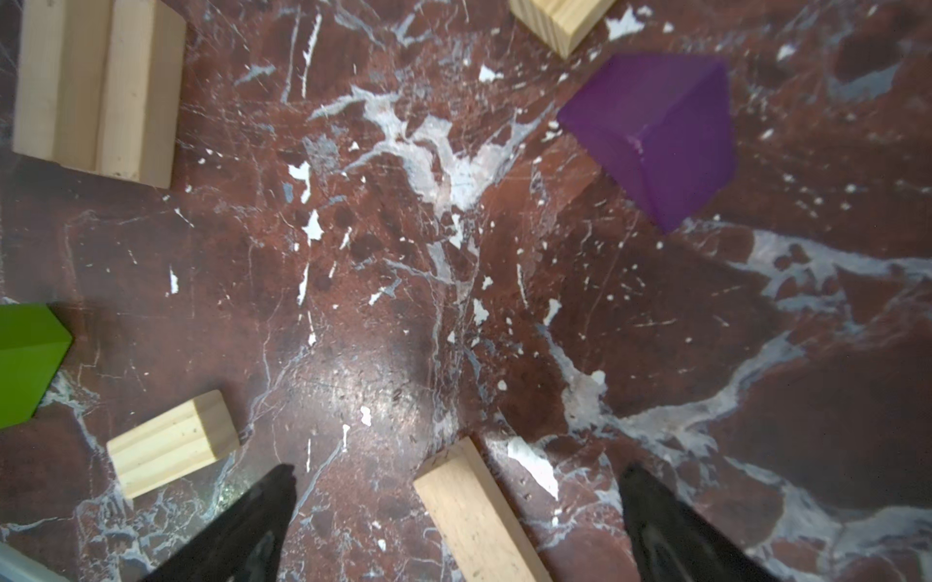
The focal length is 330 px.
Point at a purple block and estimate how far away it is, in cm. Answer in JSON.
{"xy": [651, 136], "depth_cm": 9.2}
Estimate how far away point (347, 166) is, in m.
0.143
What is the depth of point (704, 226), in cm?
11.6
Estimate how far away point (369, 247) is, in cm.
14.3
